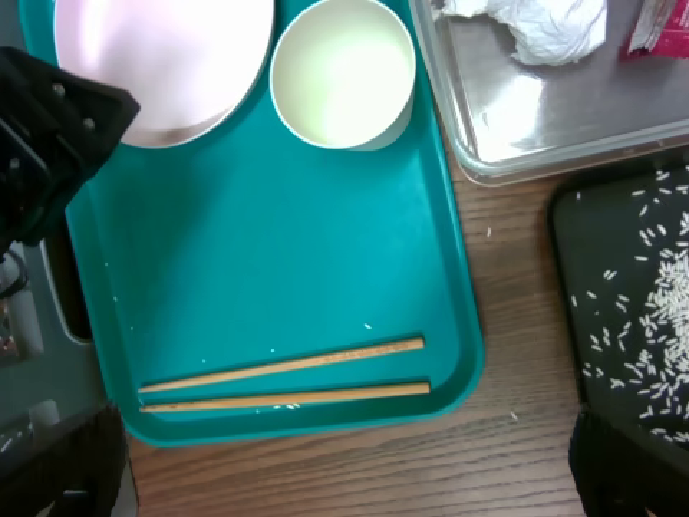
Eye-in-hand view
**Which half of the photo should I crop off to keep the tissue, left or right?**
Left.

**Measuring how far the tissue is from the red wrapper, with the tape's end hooked on the red wrapper, which way does the tape run across the photo: right or left?**
Left.

**If you counted objects on each side of the photo's vertical midline, which side's count, right or left, would include the red wrapper?**
Right.

**To get the pink plate located at (175, 50) out of the picture by the shortest sideways route, do I slide it right or left?**
Left.

**In an upside-down mirrored copy of this picture, flipped only top to bottom, which half holds the part of the pink plate located at (175, 50): left or right?**
Left.

